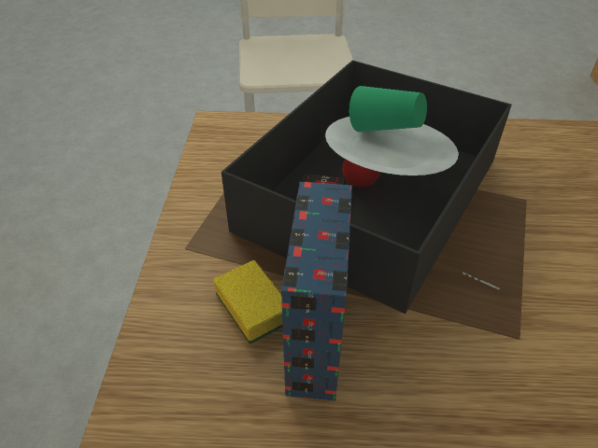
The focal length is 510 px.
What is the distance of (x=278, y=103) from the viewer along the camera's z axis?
2.62 metres

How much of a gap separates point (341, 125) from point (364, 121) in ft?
0.18

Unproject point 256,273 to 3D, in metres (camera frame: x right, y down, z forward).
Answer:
(-0.059, 0.068, 0.708)

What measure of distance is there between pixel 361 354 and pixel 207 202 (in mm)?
373

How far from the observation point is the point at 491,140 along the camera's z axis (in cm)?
80.5

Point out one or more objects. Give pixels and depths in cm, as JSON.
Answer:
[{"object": "box", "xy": [316, 289], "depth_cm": 47.5}, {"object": "plate", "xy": [393, 148], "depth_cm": 84.1}, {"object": "cup", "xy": [386, 109], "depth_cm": 80.2}, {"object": "sponge", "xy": [250, 301], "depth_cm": 67.4}]

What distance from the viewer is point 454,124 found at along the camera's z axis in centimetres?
93.3

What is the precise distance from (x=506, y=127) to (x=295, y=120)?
1.486 ft

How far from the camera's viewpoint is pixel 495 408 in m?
0.60

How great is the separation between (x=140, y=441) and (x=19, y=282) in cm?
143.9

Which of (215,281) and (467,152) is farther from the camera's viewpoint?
(467,152)

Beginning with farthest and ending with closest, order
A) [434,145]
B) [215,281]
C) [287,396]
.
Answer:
1. [434,145]
2. [215,281]
3. [287,396]

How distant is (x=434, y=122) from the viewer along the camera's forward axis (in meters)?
0.95

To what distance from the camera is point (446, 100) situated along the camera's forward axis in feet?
2.99

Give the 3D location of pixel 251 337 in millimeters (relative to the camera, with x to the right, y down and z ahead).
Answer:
(-60, 145, 655)

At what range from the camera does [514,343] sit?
0.67 meters

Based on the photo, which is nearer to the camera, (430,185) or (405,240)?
(405,240)

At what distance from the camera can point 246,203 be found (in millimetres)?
741
